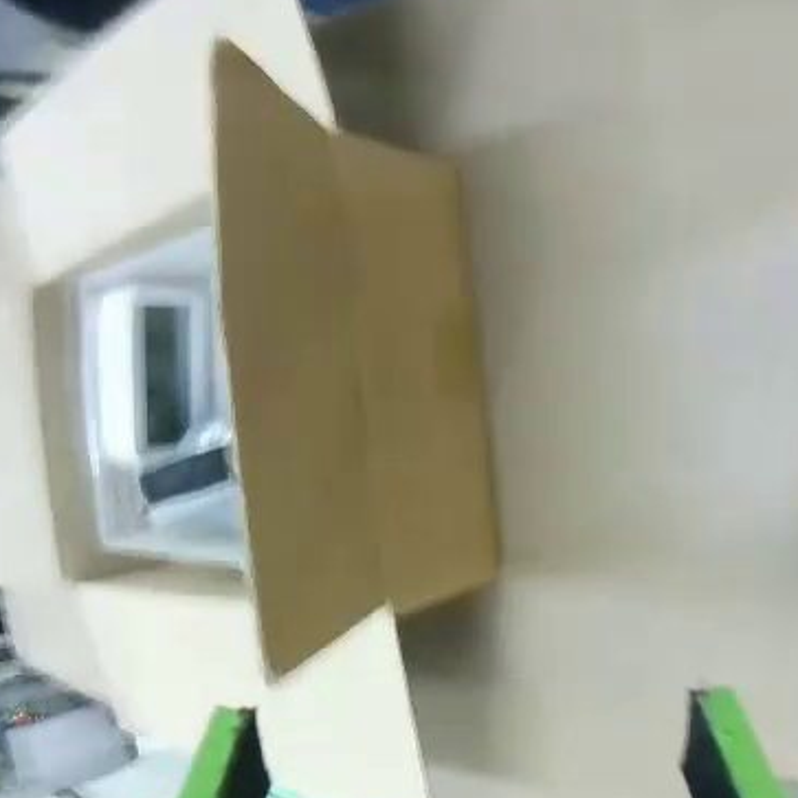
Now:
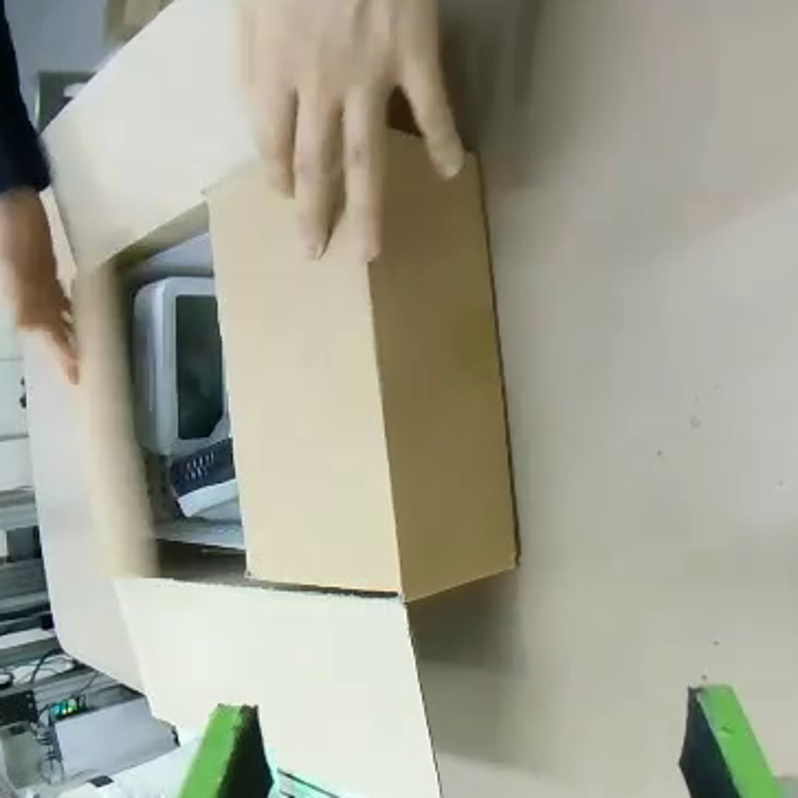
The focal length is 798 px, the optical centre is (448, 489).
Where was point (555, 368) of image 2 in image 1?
[542, 375]
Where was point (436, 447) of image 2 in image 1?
[425, 455]
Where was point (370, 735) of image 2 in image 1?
[357, 748]
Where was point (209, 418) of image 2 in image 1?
[175, 425]
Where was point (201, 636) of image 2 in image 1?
[174, 648]
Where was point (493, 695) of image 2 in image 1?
[476, 704]
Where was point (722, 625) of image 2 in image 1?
[712, 632]
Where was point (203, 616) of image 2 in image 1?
[177, 628]
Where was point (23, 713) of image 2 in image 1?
out of view
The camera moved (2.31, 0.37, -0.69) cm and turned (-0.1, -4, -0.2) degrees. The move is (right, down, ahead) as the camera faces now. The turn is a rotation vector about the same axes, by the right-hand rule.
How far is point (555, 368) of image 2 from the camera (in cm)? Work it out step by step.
In image 1: (542, 375)
Lens distortion: small
Corrected for the turn = (542, 375) rotated by (0.1, 4, 0.2) degrees = (599, 373)
Disparity in x = 599 - 555 = 44 px
Pixels from centre = 599 - 448 = 151 px
Depth = (focal length * move right - pixels from centre * move ahead) / disparity = (798 * 2.31 - 151 * (-0.69)) / 44 = (1843.38 - (-104.19)) / 44 = 1947.57 / 44 = 44.3 cm
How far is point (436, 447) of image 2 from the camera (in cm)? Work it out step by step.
In image 1: (425, 455)
Lens distortion: small
Corrected for the turn = (425, 455) rotated by (0.1, 4, 0.2) degrees = (481, 454)
Disparity in x = 481 - 436 = 45 px
Pixels from centre = 481 - 448 = 33 px
Depth = (focal length * move right - pixels from centre * move ahead) / disparity = (798 * 2.31 - 33 * (-0.69)) / 45 = (1843.38 - (-22.77)) / 45 = 1866.15 / 45 = 41.5 cm
